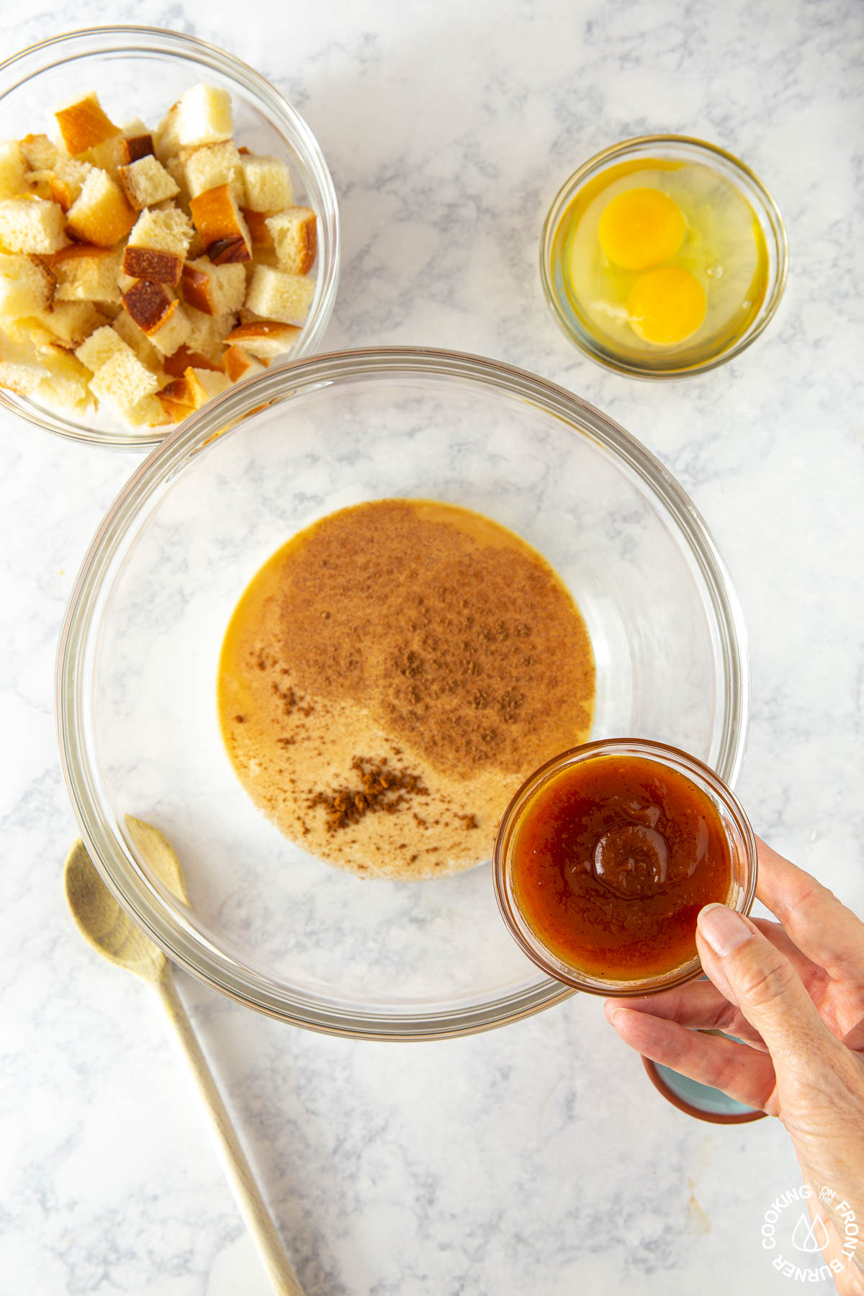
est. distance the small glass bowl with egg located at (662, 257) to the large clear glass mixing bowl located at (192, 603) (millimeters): 240
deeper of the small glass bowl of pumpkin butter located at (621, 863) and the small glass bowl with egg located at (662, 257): small glass bowl with egg
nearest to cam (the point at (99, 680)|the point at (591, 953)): point at (591, 953)
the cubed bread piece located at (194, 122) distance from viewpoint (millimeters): 380
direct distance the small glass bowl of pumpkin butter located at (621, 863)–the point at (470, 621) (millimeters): 123
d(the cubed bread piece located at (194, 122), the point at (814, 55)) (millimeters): 255
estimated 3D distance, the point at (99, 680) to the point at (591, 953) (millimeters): 226
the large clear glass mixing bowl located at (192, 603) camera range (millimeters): 430
